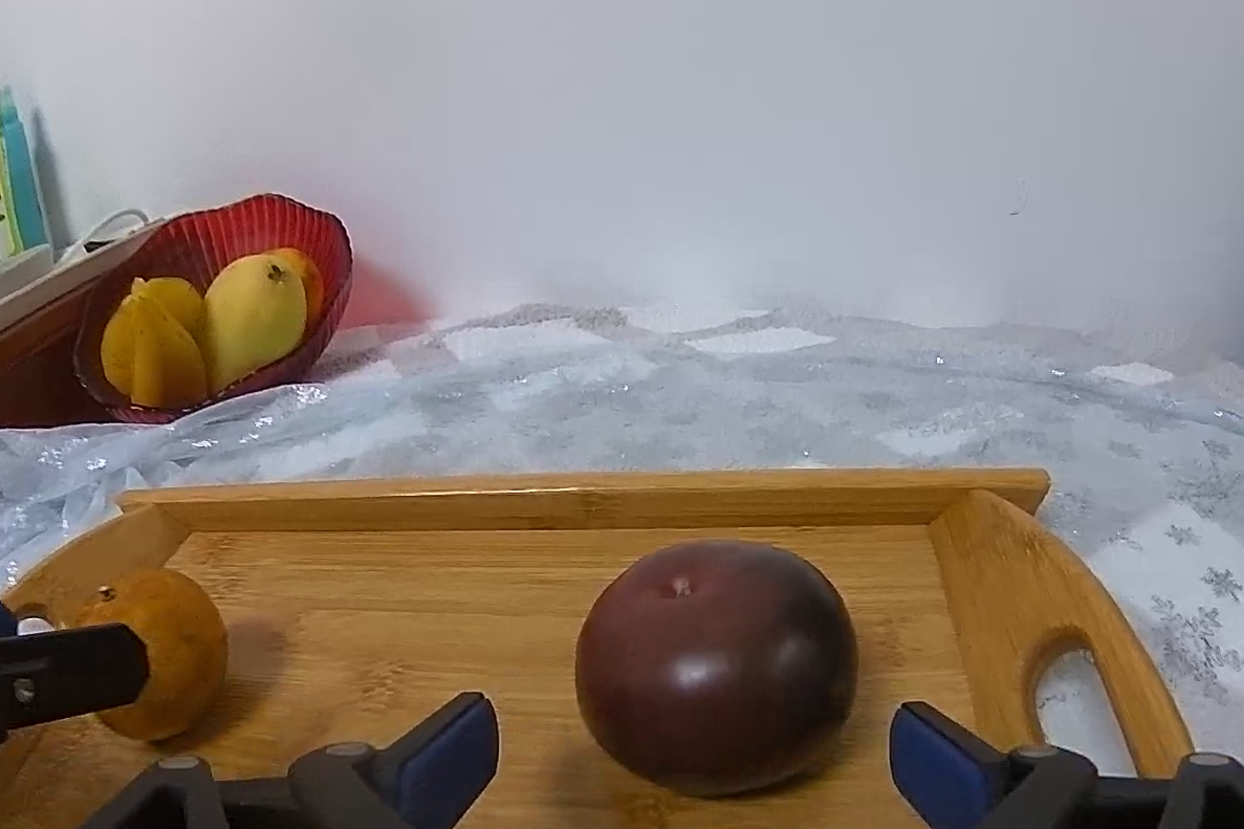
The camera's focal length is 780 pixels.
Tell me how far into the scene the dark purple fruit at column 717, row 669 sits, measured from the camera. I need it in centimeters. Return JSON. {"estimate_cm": 15.8}
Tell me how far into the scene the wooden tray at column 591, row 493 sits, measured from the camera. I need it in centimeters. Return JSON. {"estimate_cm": 26.3}
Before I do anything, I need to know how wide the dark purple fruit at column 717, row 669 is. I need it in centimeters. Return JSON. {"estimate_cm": 6.4}
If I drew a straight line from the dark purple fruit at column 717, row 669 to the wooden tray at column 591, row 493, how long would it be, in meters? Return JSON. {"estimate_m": 0.119}
